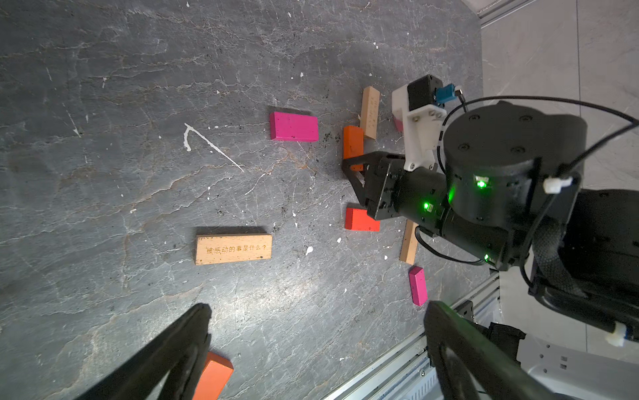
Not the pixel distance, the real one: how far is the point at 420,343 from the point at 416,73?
around 19.9 inches

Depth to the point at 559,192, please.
around 5.5 inches

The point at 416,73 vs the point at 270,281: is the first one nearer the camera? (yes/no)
no

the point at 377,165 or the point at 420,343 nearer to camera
the point at 377,165

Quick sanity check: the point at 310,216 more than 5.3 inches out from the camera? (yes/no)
yes

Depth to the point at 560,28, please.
around 22.1 inches

